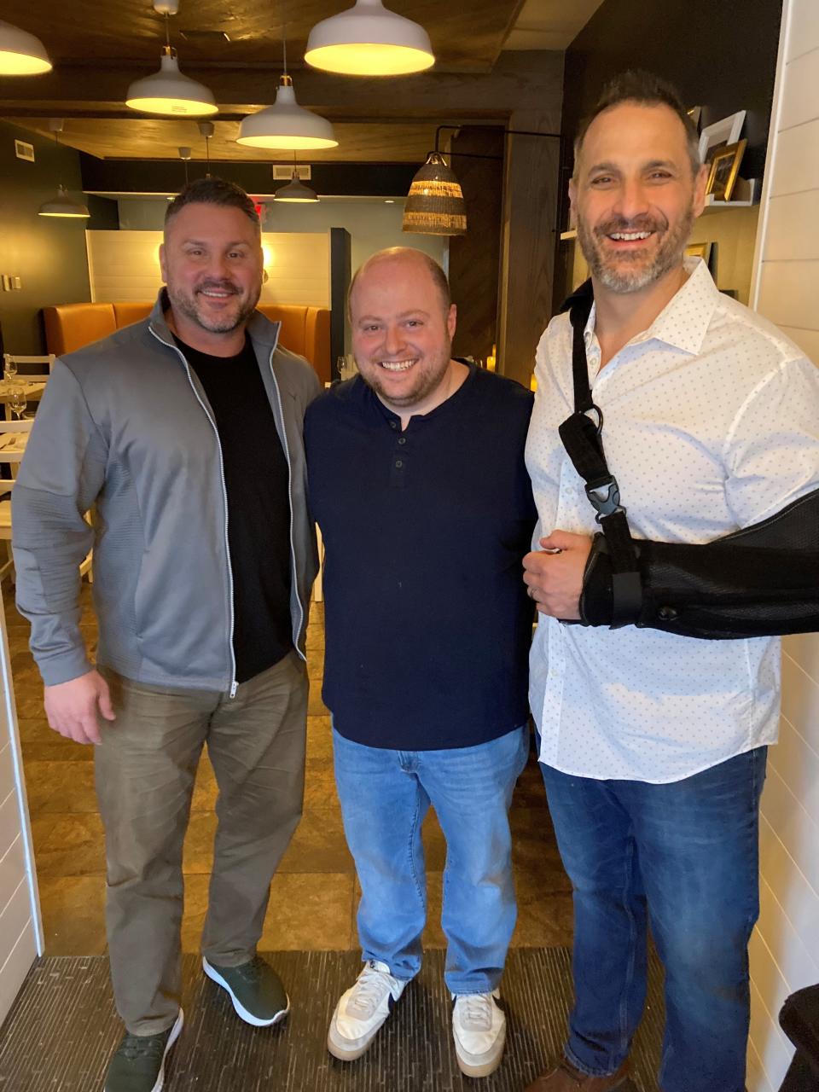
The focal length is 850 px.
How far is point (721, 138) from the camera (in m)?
2.580
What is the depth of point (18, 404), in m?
5.250
